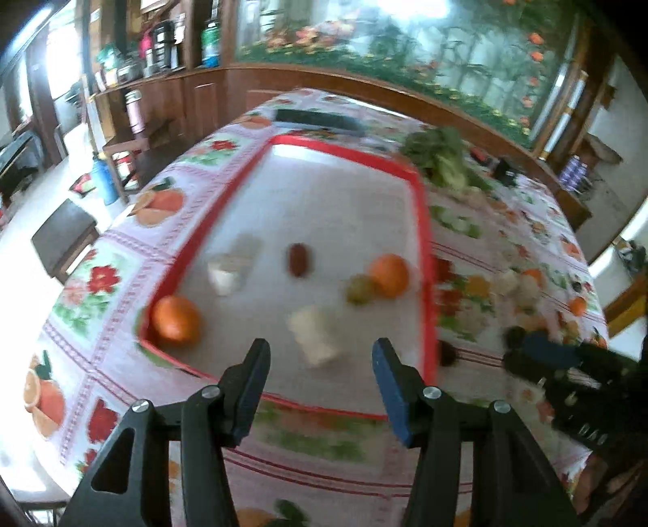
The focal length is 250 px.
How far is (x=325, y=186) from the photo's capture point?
284 millimetres

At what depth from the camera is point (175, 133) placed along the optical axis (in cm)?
107.6

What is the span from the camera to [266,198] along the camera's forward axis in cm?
25.6

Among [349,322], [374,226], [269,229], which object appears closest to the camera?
[349,322]

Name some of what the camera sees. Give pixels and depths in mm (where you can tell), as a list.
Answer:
- dark red date (299, 260): 200 mm
- red-rimmed tray (425, 227): 230 mm
- green round fruit (361, 288): 190 mm
- orange (389, 270): 192 mm
- stool (65, 239)

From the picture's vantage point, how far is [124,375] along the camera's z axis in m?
0.137

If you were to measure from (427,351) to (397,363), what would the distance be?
9.0 centimetres

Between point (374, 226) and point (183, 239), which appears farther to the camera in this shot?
point (374, 226)

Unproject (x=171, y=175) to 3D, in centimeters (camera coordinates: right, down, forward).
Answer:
(-18.8, -13.1, 25.3)

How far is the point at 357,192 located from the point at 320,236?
0.092 metres

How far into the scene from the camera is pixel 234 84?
3.209 feet

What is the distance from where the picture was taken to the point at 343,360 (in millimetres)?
176

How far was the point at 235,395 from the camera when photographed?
7.1cm

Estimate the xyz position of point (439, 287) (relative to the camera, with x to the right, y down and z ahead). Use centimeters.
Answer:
(12.0, 0.8, 23.0)

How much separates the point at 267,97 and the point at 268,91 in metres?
0.040

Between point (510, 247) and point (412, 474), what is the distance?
33.6 centimetres

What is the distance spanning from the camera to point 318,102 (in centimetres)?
46.8

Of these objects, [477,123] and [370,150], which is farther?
[477,123]
